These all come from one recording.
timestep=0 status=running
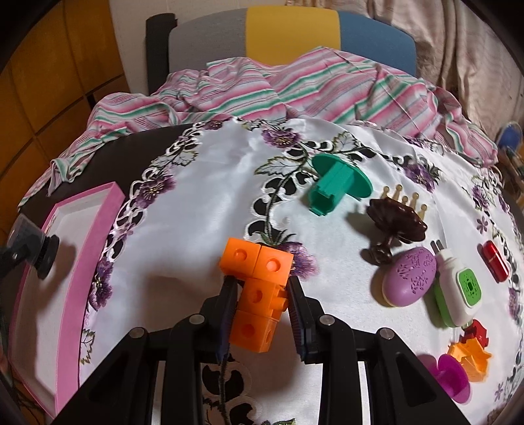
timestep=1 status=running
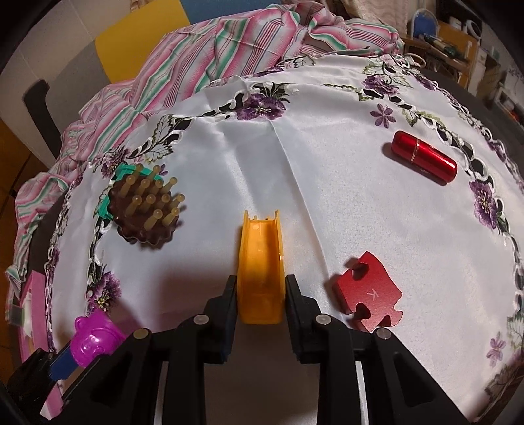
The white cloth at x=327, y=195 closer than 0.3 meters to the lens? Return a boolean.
true
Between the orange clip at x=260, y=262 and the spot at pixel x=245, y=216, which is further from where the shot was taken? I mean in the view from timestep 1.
the spot at pixel x=245, y=216
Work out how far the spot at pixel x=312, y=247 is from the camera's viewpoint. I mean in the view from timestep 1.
around 0.129 meters
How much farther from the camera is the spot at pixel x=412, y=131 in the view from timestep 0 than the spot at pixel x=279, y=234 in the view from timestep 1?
0.219 meters
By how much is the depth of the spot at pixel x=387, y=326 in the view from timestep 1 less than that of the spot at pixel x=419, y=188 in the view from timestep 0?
0.125 meters
